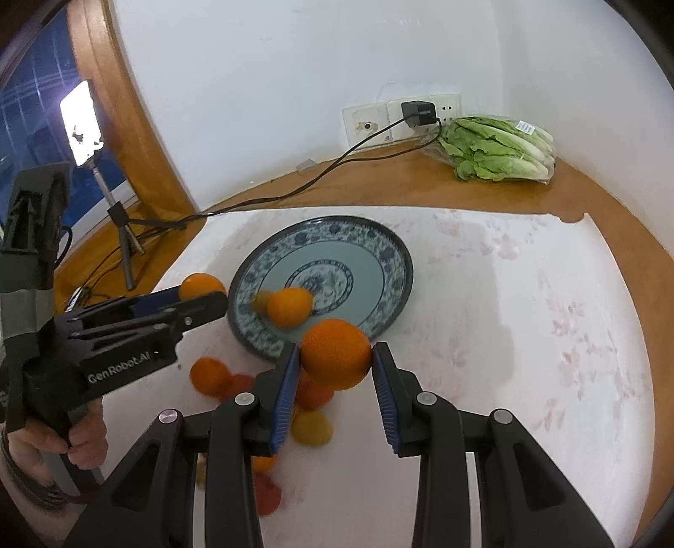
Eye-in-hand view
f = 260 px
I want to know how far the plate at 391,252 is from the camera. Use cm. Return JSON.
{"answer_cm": 24.0}
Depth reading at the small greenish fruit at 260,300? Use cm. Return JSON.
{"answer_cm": 21.7}
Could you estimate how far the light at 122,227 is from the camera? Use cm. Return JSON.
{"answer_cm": 33.5}
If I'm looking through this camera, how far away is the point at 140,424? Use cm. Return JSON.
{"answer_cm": 17.3}
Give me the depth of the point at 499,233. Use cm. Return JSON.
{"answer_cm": 24.1}
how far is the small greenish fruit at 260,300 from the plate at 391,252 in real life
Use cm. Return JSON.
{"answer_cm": 12.7}
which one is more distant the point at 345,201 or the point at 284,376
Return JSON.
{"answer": "point at 345,201"}
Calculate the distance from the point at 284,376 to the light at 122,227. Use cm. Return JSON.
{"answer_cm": 46.0}
